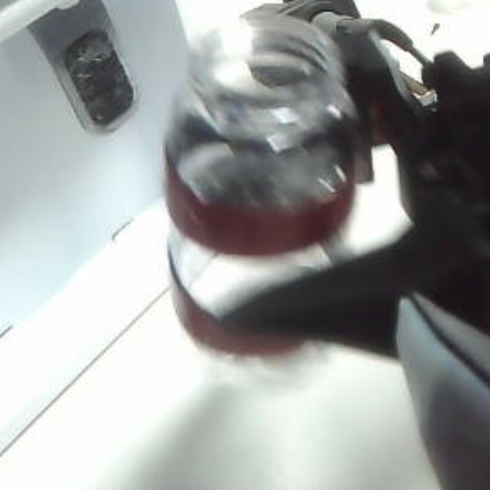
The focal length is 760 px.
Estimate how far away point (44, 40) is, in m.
0.373
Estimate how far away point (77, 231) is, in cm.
47.4
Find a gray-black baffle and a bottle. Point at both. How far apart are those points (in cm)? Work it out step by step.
Gray-black baffle: pixel (97, 72), depth ≈ 39.3 cm
Bottle: pixel (258, 184), depth ≈ 21.1 cm
Gap across the image ≈ 8.0 cm
Depth gap = 39.3 - 21.1 = 18.2 cm
Distance = √(gap across the image² + depth gap²) = √(8.0² + 18.2²) = 19.9 cm
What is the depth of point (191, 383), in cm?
41.8
